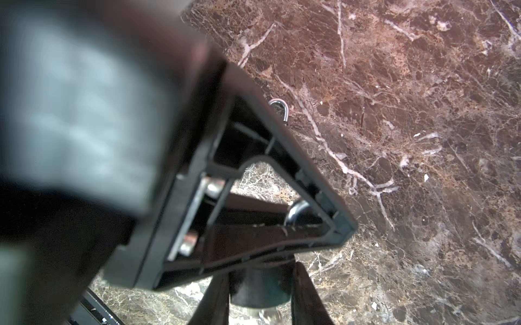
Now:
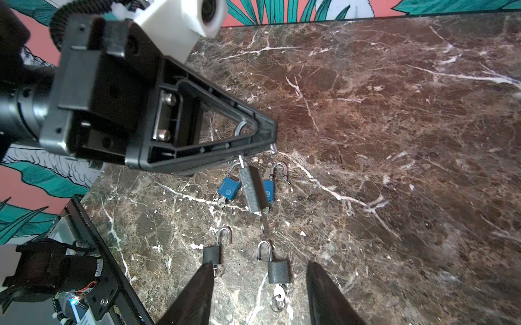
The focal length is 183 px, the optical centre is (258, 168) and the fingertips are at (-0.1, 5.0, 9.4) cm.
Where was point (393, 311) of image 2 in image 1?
[364, 291]
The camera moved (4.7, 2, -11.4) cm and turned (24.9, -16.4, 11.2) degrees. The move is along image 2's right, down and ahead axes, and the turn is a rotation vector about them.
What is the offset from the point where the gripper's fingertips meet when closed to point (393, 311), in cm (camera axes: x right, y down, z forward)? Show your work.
Same point in image 1: (364, 291)
Lens distortion: small
Without the rotation = (364, 291) rotated by (-24.9, 16.4, -11.2) degrees = (651, 518)
Shift in x = 651 − 393 = 258 px
Pixels from centre = 651 − 258 = 393 px
Depth = (focal length × move right − pixels from centre × move ahead) / shift = (183 × 4.7 − 393 × (-11.4)) / 258 = (860.1 − (-4480.2)) / 258 = 5340.3 / 258 = 20.7 cm
Right of the camera ≈ 15.4 cm
Down from the camera ≈ 15.3 cm
Offset = (right, down, depth) − fingertips = (15.4, 15.3, 20.7) − (-0.1, 5.0, 9.4) = (15.5, 10.3, 11.3) cm
Between the fingers? no
